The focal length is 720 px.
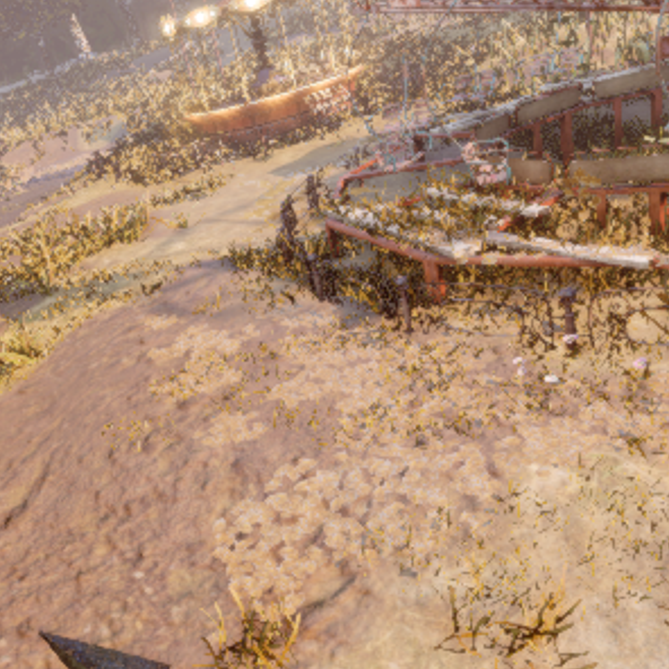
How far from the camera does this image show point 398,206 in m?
11.8

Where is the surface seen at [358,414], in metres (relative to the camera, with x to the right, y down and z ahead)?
(0.19, 0.86, 7.85)

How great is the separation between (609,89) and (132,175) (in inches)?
636

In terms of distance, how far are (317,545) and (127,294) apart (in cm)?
850

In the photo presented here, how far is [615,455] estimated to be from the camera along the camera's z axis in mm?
6527

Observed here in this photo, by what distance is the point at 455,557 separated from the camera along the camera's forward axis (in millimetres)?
5862

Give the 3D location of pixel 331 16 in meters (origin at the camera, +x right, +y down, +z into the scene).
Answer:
(-0.74, -24.13, 56.56)

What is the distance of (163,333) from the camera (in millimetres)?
11137

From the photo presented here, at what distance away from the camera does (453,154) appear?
61.9ft

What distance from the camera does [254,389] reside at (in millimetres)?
8796

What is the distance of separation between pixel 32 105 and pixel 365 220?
231 feet

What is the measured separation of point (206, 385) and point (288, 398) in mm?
1293

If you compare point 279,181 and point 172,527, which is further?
point 279,181

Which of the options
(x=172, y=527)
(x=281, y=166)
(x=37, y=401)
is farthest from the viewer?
(x=281, y=166)

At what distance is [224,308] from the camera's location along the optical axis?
37.9 feet

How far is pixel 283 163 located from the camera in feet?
74.8

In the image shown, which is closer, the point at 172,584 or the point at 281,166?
the point at 172,584

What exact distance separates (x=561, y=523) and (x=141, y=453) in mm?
4399

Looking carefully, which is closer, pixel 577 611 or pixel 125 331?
pixel 577 611

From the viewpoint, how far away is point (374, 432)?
744cm

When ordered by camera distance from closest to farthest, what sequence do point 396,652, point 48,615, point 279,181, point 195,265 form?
point 396,652, point 48,615, point 195,265, point 279,181

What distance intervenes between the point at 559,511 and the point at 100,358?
7329 mm

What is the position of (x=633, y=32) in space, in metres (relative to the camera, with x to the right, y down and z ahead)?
(9.52, -9.95, 26.50)
